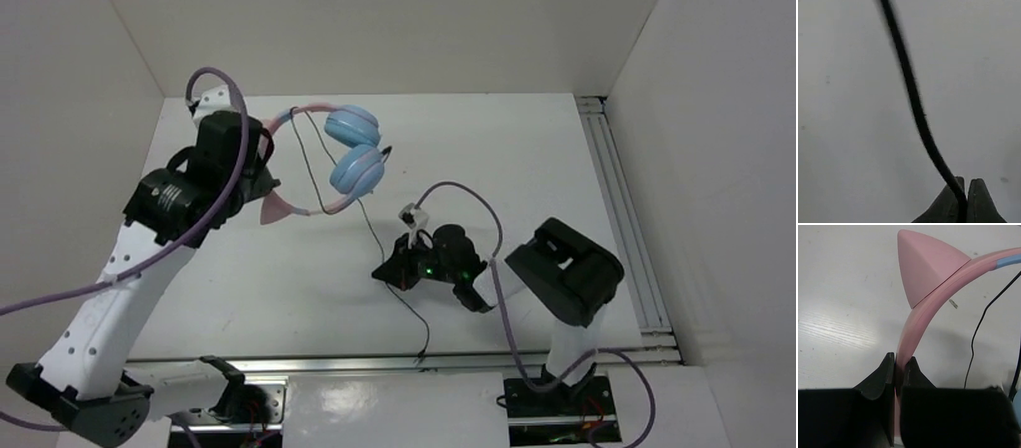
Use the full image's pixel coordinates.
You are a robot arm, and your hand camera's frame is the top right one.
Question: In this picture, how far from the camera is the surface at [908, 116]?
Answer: I'd say 22.8 cm.

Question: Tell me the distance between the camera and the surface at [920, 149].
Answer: About 21.2 cm.

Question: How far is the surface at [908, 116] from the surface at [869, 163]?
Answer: Just about 3.9 cm.

